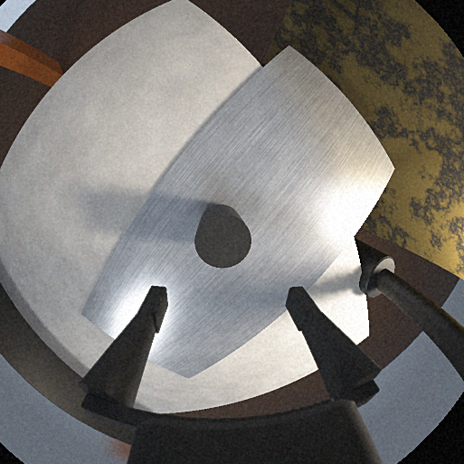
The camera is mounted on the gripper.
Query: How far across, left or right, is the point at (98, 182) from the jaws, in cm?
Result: left: 17.4
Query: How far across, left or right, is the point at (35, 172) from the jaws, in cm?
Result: left: 32.9
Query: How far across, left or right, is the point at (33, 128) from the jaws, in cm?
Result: left: 34.6
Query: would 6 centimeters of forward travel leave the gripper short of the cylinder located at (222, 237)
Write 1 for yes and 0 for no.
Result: 1
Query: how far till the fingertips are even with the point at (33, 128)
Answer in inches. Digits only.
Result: 6.1
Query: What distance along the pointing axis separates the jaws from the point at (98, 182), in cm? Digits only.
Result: 15.5
